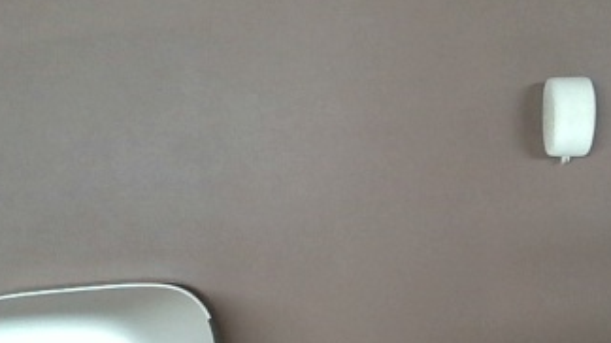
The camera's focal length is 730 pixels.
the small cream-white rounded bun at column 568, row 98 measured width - 1.5 in
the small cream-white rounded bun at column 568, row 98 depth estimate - 22.2 in
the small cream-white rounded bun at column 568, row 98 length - 2.4 in
